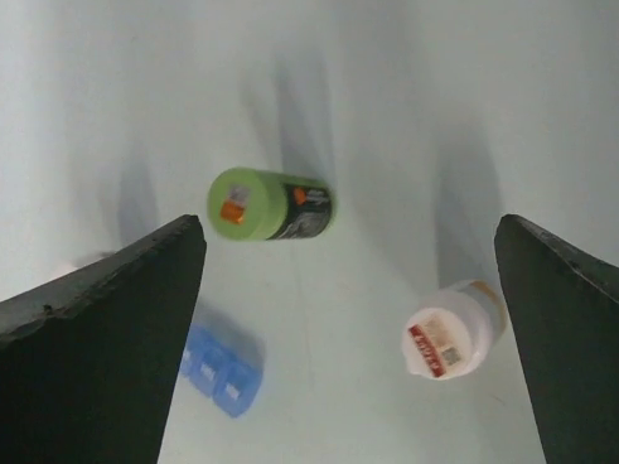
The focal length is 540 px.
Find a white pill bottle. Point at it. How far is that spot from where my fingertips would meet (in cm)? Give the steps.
Where the fingertips would meet: pixel (349, 226), depth ≈ 14.9 cm
White pill bottle: pixel (455, 325), depth ≈ 29.6 cm
Ahead = object depth - fingertip depth = 29.6 - 14.9 = 14.7 cm
Right of the fingertips ≈ 5.8 cm
Down from the fingertips ≈ 7.1 cm
Distance = √(ahead² + right² + down²) = √(14.7² + 5.8² + 7.1²) = 17.3 cm
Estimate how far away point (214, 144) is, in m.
0.505
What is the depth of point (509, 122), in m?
0.399
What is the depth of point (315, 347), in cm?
44.4
